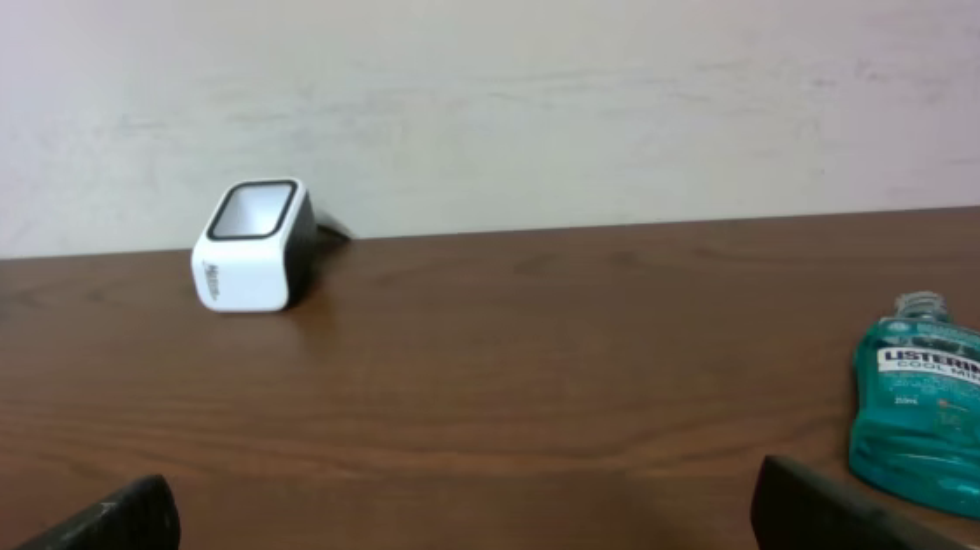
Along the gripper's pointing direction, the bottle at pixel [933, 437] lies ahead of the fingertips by 157 mm.
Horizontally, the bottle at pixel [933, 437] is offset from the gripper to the right.
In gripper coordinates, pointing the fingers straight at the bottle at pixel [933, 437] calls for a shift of 237 mm to the right and 101 mm down.
